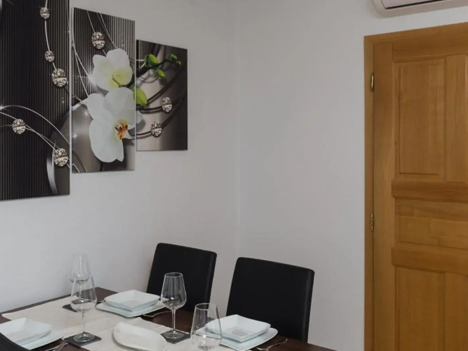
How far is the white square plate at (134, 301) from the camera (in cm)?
245.7
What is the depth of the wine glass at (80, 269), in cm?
208.8
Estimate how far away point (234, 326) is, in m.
2.07
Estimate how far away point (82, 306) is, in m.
2.07
